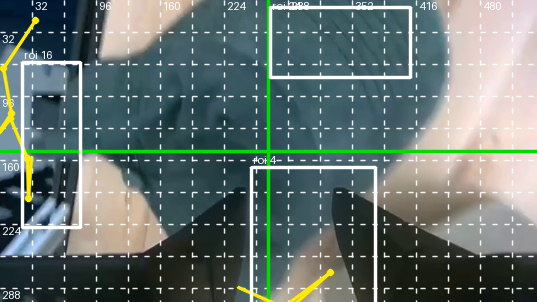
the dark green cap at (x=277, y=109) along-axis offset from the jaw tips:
46 millimeters
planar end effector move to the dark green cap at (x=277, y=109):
Left: 6 millimeters, up: 27 millimeters
